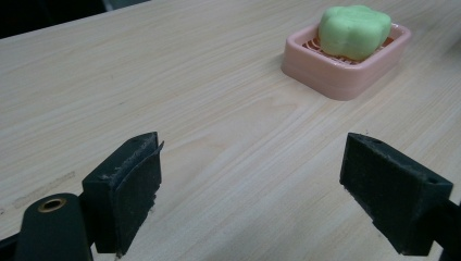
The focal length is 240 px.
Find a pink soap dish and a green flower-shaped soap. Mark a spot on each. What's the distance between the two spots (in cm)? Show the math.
Pink soap dish: pixel (339, 77), depth ≈ 21.0 cm
Green flower-shaped soap: pixel (354, 28), depth ≈ 21.7 cm
Offset across the image ≈ 5.0 cm
Depth offset = 21.7 − 21.0 = 0.7 cm
Distance = √(offset across the image² + depth offset²) = √(5.0² + 0.7²) = 5.0 cm
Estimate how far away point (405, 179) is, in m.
0.07
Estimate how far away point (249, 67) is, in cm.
26.4
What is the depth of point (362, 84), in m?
0.22
